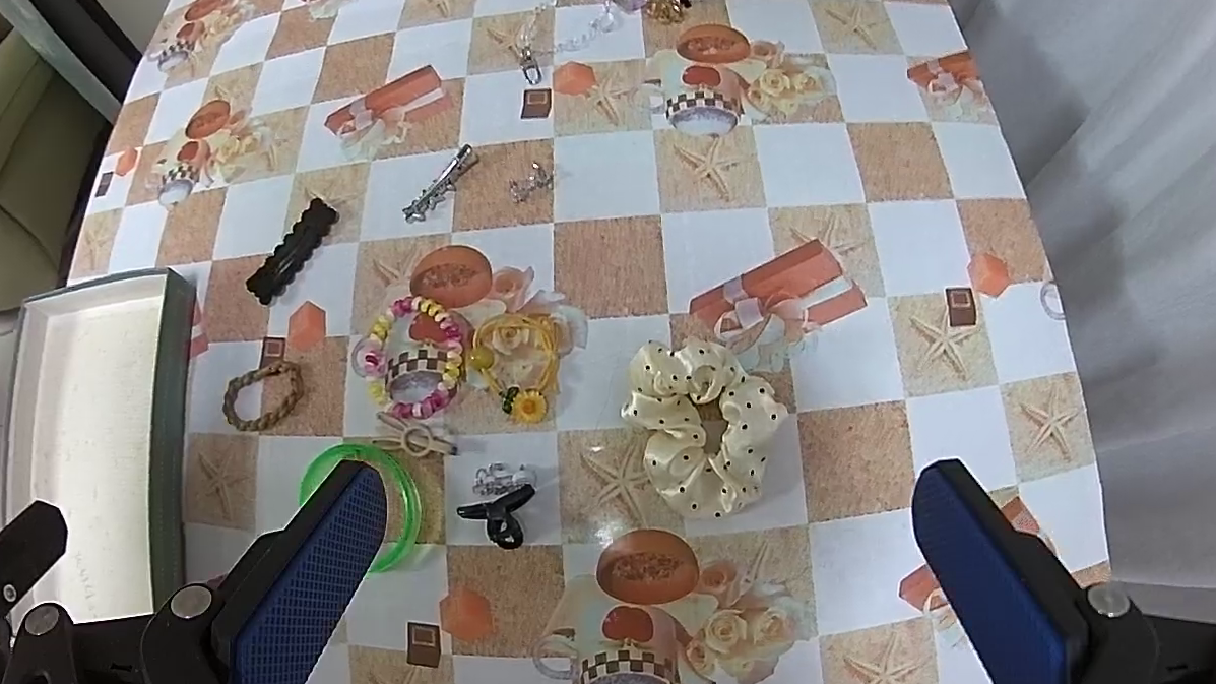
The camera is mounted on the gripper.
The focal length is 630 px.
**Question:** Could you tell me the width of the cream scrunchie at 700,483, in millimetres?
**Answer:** 75 millimetres

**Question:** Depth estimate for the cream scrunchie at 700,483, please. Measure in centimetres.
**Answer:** 31 centimetres

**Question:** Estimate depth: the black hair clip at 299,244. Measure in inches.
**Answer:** 15 inches

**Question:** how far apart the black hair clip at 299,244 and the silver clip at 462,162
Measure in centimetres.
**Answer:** 13 centimetres

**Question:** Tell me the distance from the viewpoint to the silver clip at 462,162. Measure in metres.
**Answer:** 0.40 metres

